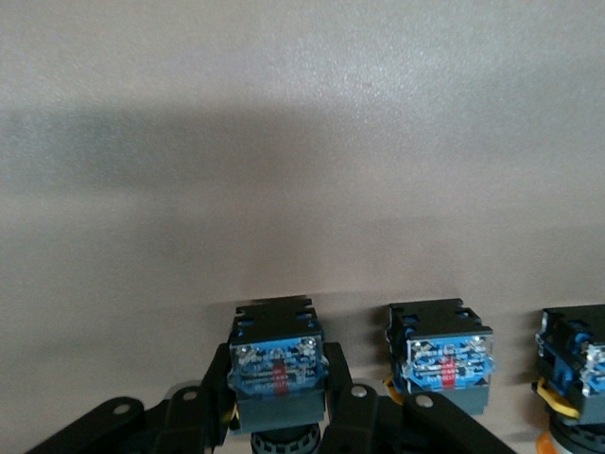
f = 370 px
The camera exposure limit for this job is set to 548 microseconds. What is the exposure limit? The exposure limit is 548 microseconds.
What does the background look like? It is a plain, slightly shiny grey surface with soft shadows across it.
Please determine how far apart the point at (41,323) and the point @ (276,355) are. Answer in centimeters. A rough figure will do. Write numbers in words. eleven centimetres
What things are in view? Three black and blue devices with clear fronts, black gripper arms, yellow bits, grey surface
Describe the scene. Three similar devices with black tops and clear, blue-tinted fronts line the lower part of the photo, the rightmost one cut off by the edge. Black arms with round fasteners reach in from the bottom around the leftmost device. The rest of the view is a plain grey surface with soft shadows.
